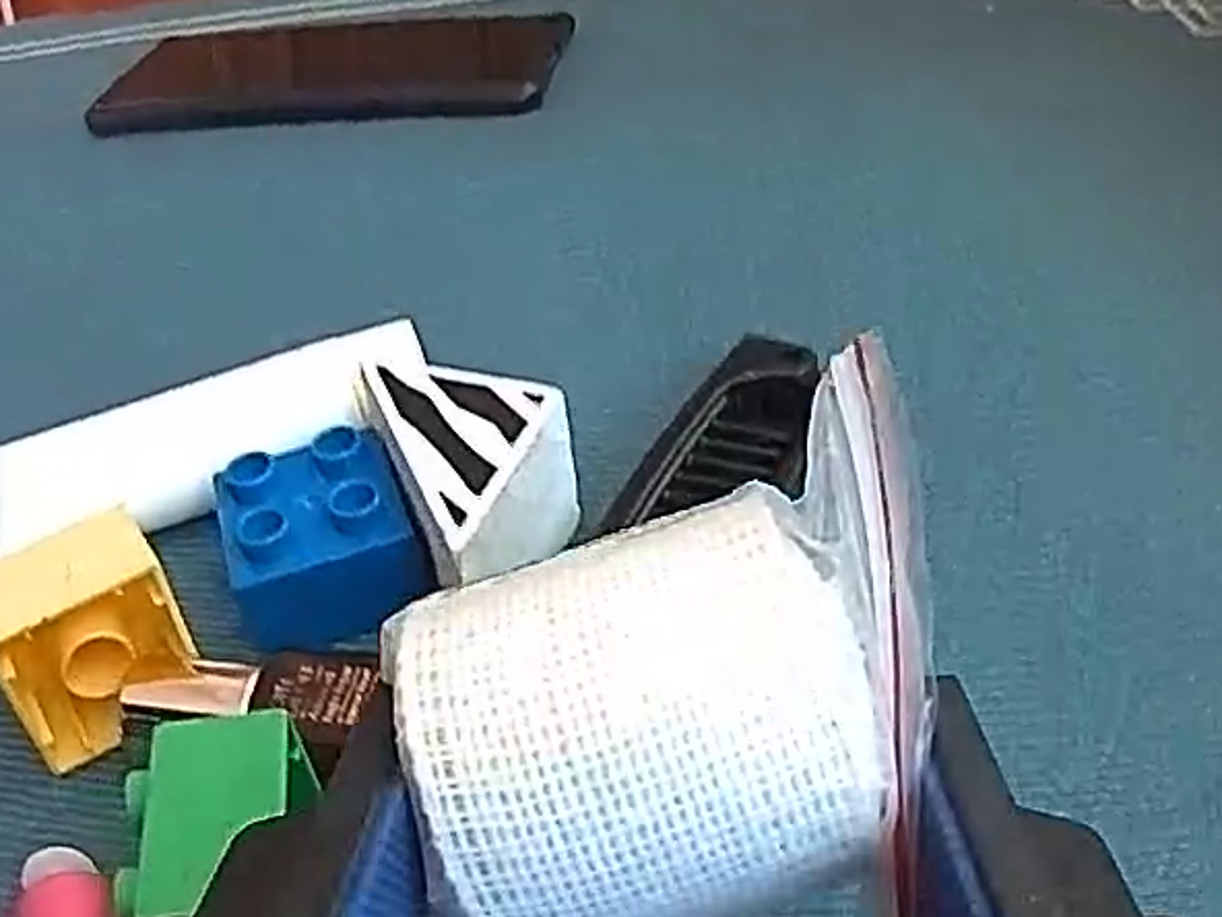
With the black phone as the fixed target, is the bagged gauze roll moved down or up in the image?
up
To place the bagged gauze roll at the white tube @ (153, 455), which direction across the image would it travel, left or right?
left
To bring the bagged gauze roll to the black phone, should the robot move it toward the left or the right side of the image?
left
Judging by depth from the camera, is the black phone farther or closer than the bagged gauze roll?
farther
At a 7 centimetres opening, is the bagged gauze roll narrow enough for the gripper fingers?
yes
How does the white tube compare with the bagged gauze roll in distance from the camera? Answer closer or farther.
farther
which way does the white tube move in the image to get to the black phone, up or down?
up
